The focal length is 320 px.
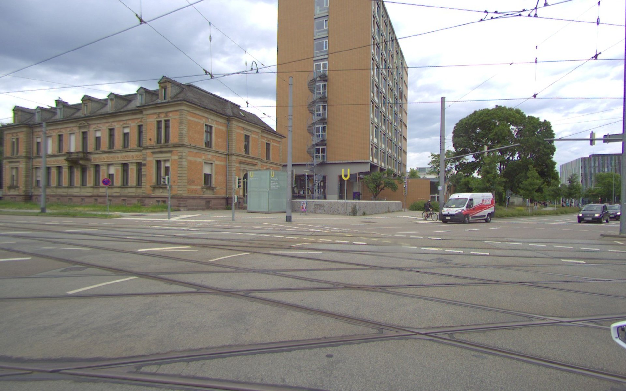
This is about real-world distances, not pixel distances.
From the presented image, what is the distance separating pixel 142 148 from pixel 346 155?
3116cm

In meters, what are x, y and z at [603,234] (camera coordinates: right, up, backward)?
(12.55, -1.54, -14.00)

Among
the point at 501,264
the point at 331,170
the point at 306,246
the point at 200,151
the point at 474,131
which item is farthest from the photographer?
the point at 474,131

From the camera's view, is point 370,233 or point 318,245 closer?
point 318,245

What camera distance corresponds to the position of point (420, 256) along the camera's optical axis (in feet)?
27.0

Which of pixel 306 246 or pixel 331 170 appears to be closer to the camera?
pixel 306 246

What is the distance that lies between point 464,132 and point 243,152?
5231cm

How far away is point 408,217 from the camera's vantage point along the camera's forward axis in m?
28.2

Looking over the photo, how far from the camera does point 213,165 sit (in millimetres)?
37034

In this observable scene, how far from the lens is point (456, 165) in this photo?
74928mm

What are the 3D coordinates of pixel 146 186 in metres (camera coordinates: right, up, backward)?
(-18.27, 1.15, -34.71)

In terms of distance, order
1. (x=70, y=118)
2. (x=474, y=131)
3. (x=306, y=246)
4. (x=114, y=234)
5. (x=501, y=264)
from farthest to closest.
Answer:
(x=474, y=131) → (x=70, y=118) → (x=114, y=234) → (x=306, y=246) → (x=501, y=264)

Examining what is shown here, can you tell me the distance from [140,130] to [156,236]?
28.3m

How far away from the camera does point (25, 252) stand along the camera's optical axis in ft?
27.9

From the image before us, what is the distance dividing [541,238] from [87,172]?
46.6 metres

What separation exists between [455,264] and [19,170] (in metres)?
59.0

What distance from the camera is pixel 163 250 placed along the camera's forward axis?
8.75 meters

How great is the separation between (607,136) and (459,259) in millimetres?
21095

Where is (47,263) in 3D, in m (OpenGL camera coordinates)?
(-5.82, -1.37, -6.96)

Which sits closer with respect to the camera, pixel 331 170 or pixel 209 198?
pixel 209 198

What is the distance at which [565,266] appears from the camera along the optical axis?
7.13m

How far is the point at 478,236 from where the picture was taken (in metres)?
12.9

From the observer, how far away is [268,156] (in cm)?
4799
